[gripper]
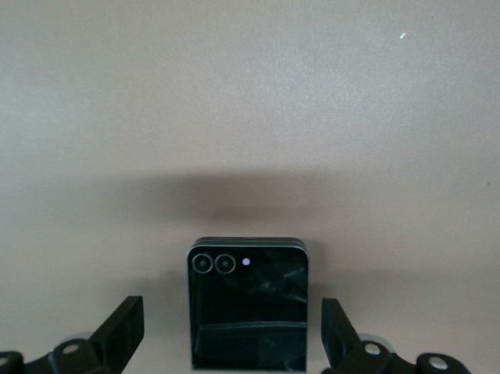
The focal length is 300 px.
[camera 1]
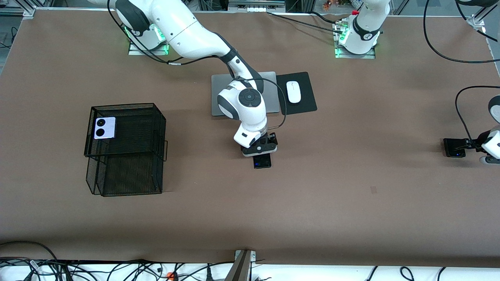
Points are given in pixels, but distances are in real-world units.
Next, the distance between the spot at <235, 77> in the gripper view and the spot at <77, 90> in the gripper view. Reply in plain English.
Taking depth into account, the spot at <235, 77> in the gripper view and the spot at <77, 90> in the gripper view are 3.7 in apart.
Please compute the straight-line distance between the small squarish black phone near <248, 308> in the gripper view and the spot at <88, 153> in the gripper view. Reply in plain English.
From the small squarish black phone near <248, 308> in the gripper view to the spot at <88, 153> in the gripper view it is 5.3 in.
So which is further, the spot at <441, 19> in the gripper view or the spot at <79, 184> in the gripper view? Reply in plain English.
Comparing the spot at <79, 184> in the gripper view and the spot at <441, 19> in the gripper view, the more distant object is the spot at <79, 184> in the gripper view.
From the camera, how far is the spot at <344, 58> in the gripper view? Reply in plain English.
The spot at <344, 58> in the gripper view is at a depth of 6.6 in.
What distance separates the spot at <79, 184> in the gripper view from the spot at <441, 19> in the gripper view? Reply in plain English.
Measured in 3D, the distance from the spot at <79, 184> in the gripper view to the spot at <441, 19> in the gripper view is 9.0 in.
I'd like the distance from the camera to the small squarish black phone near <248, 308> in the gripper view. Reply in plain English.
The small squarish black phone near <248, 308> in the gripper view lies at roughly 7.0 in from the camera.
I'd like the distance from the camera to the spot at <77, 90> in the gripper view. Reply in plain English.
From where the picture was taken, the spot at <77, 90> in the gripper view is about 7.0 in away.
